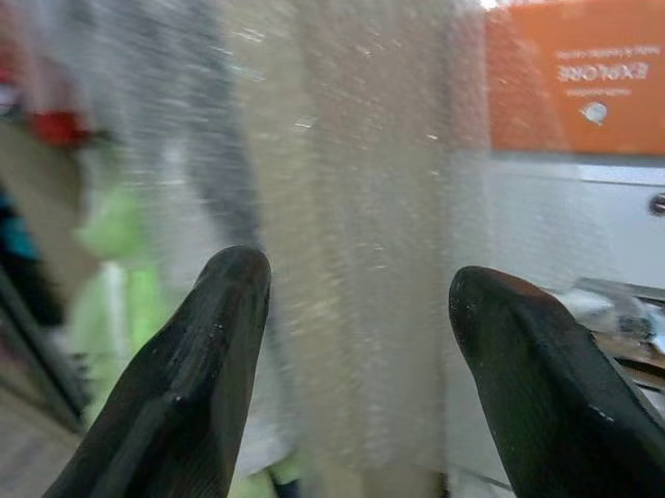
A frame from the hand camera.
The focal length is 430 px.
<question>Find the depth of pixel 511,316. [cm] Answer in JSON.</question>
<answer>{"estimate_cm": 7.3}</answer>
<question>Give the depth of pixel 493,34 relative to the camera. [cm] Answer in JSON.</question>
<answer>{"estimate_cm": 34.3}</answer>
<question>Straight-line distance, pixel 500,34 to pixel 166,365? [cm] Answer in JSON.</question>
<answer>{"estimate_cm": 37.6}</answer>
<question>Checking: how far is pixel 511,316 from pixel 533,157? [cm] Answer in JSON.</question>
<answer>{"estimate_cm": 34.8}</answer>
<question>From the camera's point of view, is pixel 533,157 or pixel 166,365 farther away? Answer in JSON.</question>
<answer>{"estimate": "pixel 533,157"}</answer>
